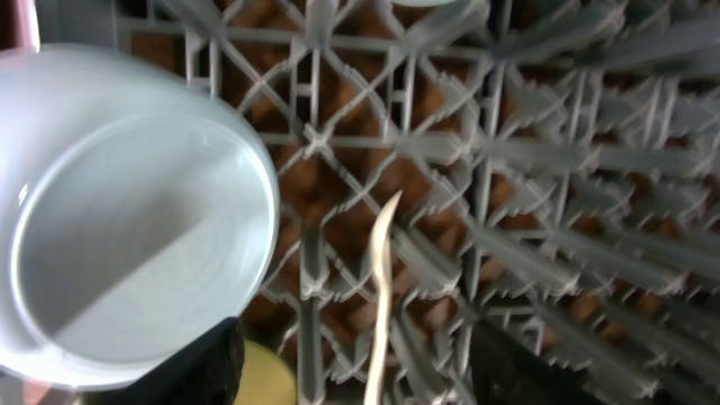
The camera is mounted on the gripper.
### So is the white spoon at column 383, row 286 left of the fingers, or right of them? Reply in plain English.
Right, no doubt.

### Horizontally speaking, is the pale-blue bowl at column 124, row 225 right of the tool tip?
No.

### depth of the white spoon at column 383, row 286
Reply in plain English.
That's 8.8 inches.

